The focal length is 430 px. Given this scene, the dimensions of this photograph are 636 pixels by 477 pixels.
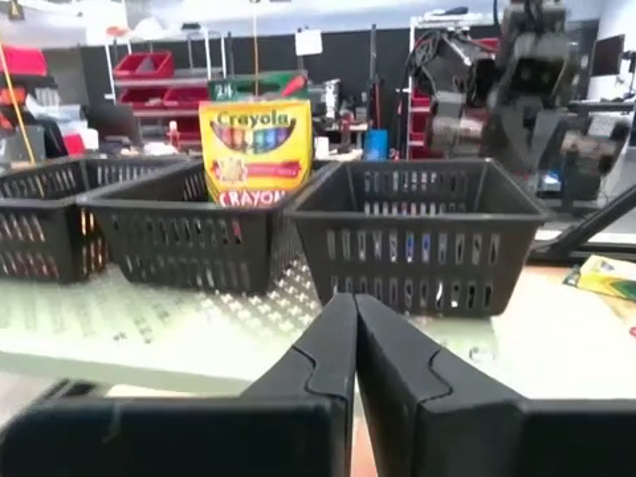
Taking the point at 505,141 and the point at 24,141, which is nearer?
the point at 505,141

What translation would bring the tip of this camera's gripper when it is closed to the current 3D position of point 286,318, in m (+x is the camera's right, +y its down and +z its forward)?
(-0.025, 0.019, 0.098)

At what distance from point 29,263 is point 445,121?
0.382 m

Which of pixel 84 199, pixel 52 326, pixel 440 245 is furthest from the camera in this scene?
pixel 84 199

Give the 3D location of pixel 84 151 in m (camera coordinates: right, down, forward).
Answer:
(-1.319, -0.489, 2.402)

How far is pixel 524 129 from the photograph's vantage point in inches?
16.20

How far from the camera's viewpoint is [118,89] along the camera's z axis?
427.1 cm

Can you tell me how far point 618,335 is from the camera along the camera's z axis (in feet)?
1.501

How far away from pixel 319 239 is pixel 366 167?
14.6cm

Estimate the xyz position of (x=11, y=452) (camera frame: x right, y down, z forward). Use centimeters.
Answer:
(-2.6, 1.8, 3.5)

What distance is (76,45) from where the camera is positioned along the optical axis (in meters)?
4.187

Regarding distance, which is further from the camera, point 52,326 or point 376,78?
point 376,78

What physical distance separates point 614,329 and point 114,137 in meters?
2.890

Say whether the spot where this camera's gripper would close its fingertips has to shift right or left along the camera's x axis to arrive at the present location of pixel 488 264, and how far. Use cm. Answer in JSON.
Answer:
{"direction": "right", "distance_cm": 6.3}

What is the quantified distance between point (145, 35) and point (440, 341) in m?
4.912

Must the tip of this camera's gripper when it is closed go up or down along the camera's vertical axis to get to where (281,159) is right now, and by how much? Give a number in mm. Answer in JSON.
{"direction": "up", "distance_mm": 74}

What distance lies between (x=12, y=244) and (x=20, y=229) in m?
0.014

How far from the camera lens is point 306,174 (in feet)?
0.971

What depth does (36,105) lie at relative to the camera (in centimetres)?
234.4

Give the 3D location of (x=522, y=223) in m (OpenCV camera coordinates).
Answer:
(0.081, -0.006, 0.170)

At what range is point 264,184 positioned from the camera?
0.298 meters

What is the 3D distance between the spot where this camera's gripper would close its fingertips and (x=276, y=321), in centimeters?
10.4

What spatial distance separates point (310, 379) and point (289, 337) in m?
0.131

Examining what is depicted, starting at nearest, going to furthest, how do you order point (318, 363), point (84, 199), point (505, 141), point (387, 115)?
point (318, 363)
point (84, 199)
point (505, 141)
point (387, 115)

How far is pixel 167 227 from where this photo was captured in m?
0.215

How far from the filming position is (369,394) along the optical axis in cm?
8.7
